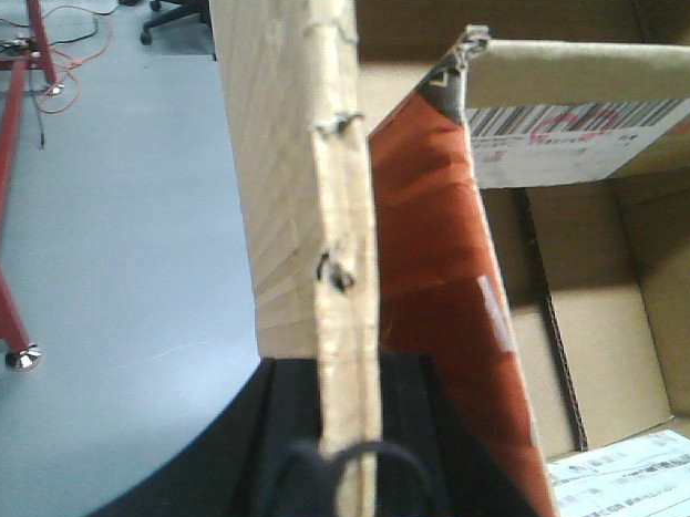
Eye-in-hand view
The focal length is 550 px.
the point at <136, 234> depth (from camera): 122.4 cm
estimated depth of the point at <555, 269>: 31.9 cm
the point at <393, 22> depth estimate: 30.7 cm
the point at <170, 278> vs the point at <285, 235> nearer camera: the point at <285, 235>
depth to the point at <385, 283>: 19.4 cm
